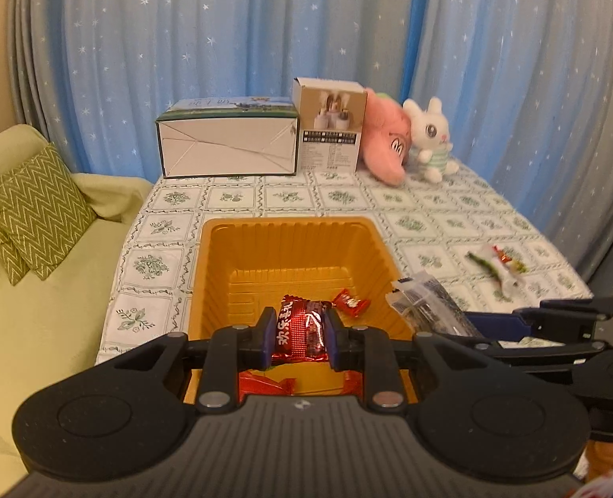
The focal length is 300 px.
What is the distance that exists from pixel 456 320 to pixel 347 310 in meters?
0.174

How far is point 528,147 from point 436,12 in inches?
21.60

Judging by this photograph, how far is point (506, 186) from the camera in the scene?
88.8cm

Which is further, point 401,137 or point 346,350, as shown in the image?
point 401,137

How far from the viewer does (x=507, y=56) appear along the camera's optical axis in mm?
615

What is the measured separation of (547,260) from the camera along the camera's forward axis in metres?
0.457

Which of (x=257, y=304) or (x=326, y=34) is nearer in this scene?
(x=257, y=304)

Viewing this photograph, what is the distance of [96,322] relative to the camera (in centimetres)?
64.4

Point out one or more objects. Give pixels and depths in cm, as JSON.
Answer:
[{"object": "pink plush", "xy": [389, 134], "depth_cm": 59.5}, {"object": "red foil snack packet", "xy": [299, 333], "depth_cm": 14.2}, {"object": "white bunny", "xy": [428, 134], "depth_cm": 56.7}, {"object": "small tan carton", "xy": [329, 126], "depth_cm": 55.7}, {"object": "orange tray", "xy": [286, 229], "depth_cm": 36.7}]

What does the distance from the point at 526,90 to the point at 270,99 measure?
0.826 meters

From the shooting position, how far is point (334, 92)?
0.511 meters

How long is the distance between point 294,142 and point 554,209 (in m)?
1.163

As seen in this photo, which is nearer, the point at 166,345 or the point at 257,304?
the point at 166,345

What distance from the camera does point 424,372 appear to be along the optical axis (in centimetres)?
7.8

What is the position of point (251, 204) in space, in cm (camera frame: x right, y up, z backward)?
(-9.3, 7.5, -49.8)

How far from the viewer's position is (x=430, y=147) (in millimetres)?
585

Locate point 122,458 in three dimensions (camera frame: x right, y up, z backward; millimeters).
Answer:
(-34, -39, -37)

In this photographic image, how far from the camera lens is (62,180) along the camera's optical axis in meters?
0.798
